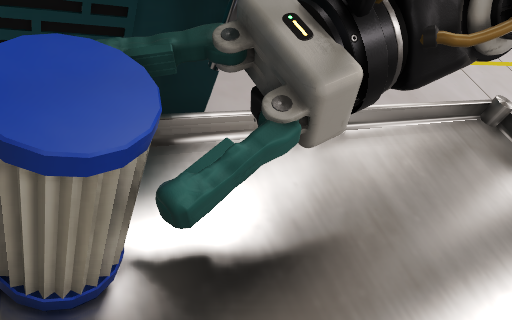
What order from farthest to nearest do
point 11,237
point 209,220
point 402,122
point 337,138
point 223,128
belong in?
point 402,122
point 337,138
point 223,128
point 209,220
point 11,237

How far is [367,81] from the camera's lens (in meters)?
0.202

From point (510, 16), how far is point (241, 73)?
1738mm

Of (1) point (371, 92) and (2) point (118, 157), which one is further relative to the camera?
(1) point (371, 92)

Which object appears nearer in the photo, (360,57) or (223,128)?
(360,57)

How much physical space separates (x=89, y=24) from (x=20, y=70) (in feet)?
0.647

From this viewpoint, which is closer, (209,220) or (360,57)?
(360,57)

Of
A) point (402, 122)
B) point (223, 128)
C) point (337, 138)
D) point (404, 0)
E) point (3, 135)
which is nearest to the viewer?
point (3, 135)

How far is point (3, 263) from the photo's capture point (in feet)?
0.655

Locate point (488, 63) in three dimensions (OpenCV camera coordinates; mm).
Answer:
(1654, -686, 3064)

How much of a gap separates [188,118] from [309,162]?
0.360 ft

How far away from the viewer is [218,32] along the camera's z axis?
0.214 m

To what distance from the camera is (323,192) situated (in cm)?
34.2

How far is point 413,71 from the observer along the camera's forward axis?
21.5 centimetres

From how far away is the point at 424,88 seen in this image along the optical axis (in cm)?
245.2

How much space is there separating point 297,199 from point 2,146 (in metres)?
0.225

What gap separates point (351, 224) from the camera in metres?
0.329

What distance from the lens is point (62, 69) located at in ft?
0.524

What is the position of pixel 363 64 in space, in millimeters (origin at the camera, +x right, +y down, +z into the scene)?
(49, -43, 195)

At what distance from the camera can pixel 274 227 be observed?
0.301 m

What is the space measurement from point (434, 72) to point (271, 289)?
0.157 meters

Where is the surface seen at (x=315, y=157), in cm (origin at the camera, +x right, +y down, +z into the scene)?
(5.1, -0.2, 36.7)

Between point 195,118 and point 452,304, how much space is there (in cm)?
23.0
